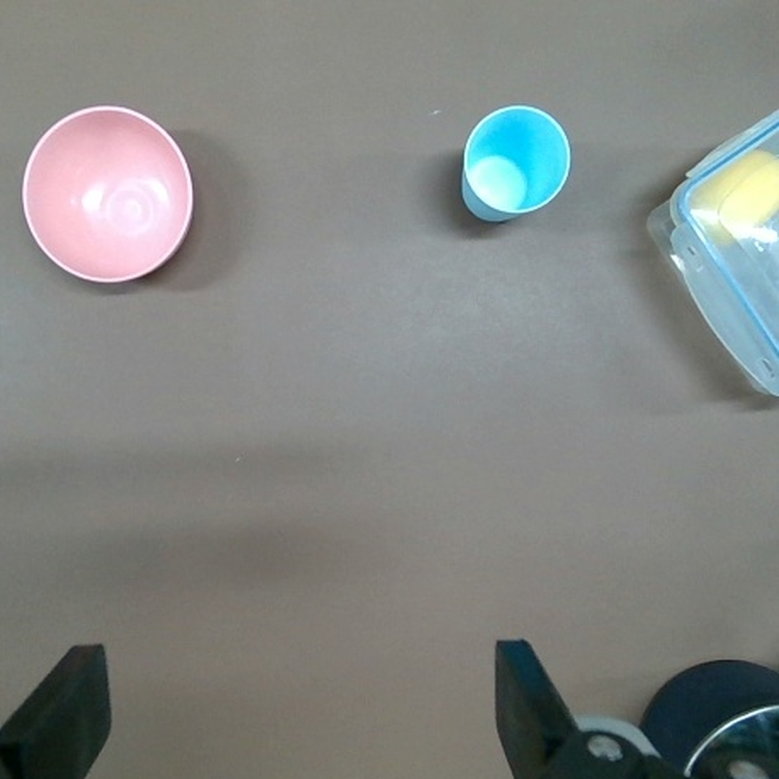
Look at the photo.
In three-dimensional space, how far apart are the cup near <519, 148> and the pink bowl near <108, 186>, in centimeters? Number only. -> 34
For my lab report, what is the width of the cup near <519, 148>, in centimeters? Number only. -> 8
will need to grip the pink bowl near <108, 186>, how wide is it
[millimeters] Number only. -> 133
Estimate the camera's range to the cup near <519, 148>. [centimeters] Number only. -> 53
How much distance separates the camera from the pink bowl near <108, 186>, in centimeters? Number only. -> 55
